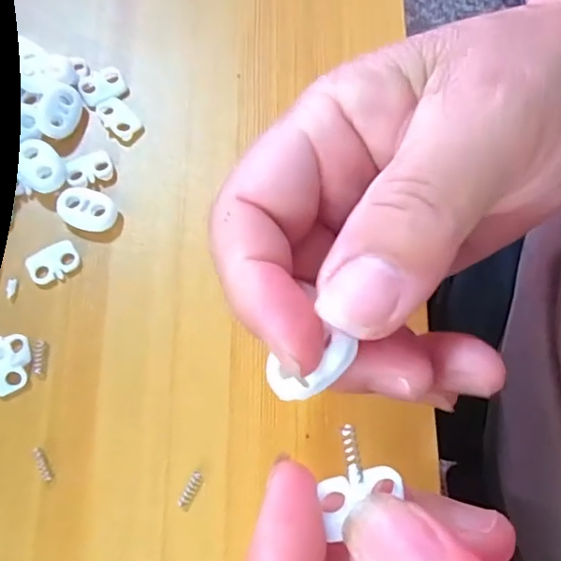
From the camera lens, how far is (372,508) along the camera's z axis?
0.101 m

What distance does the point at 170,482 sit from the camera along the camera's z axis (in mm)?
179

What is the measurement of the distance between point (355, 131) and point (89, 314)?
4.75 inches

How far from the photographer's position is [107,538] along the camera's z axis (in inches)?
6.80

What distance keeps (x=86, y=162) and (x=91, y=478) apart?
0.382ft

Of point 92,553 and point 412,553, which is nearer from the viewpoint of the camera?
point 412,553

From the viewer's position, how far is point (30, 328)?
0.191m

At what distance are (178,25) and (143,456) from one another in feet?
0.590

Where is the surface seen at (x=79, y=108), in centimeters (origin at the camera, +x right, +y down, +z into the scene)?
(-8.0, -6.8, 21.3)

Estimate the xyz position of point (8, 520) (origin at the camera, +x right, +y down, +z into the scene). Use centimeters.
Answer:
(-8.8, 7.8, 17.4)

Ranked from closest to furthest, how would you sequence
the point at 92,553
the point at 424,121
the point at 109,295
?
the point at 424,121 → the point at 92,553 → the point at 109,295

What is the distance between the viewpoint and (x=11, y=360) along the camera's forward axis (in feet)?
0.605

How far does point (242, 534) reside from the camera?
0.176 meters

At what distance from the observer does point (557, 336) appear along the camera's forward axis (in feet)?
0.756

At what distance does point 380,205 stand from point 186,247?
114 mm

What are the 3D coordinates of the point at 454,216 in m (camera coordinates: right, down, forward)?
(0.034, -0.013, 0.106)

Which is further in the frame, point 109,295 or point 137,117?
point 137,117

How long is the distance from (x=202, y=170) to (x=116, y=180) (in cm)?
3.4

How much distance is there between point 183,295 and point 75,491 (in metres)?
0.075

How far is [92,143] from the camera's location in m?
0.212

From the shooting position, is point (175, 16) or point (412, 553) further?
point (175, 16)

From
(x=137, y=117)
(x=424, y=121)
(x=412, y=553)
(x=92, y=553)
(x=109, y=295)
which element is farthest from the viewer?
(x=137, y=117)

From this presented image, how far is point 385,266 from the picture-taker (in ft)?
0.350
